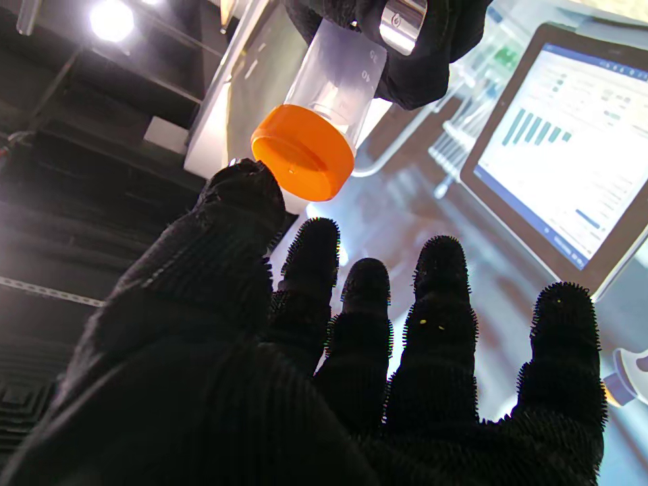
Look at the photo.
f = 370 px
**What is the depth value of point <16, 156>?**
2.6 m.

**camera to point <1, 199> distance pls**
2.4 m.

**Of point <492, 111> and point <586, 173>, which one is farther from the camera?**
Point <492, 111>.

**camera to point <9, 237> distance pls**
2.2 m.

